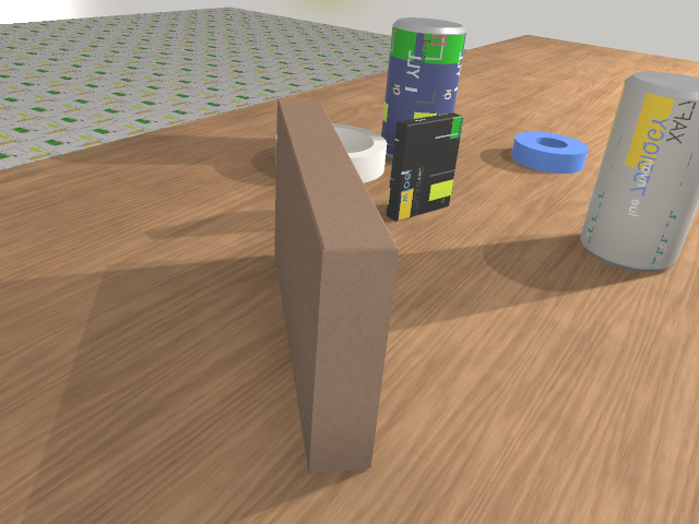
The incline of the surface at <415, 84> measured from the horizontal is 90°.
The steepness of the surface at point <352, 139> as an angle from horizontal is 90°.
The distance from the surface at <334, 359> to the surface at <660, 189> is 27.6 centimeters.
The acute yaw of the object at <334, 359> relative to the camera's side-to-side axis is 80°.
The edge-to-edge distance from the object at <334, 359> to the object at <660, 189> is 19.5 centimeters.
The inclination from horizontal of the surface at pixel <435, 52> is 90°.
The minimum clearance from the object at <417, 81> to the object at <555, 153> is 6.8 centimeters.
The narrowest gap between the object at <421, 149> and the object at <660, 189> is 10.2 centimeters.
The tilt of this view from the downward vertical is 61°.
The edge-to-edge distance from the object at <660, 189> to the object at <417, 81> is 16.7 centimeters.
